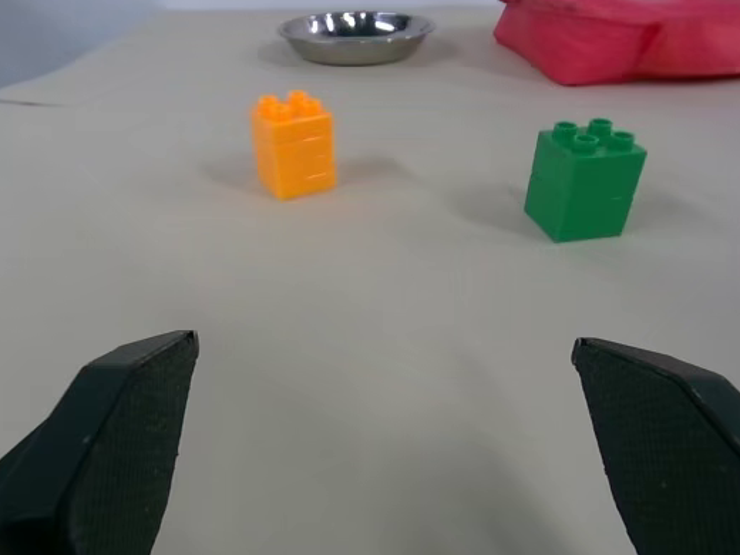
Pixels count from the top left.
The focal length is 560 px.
Which piece, left or right, would the green cube at (585,180) land in if the picture were sliced top to bottom at a point between the green cube at (585,180) and the orange-yellow cube at (292,144)?
right

Suppose the green cube at (585,180) gets carried past the orange-yellow cube at (292,144) to its far side. Would it go right or left across the image?
left

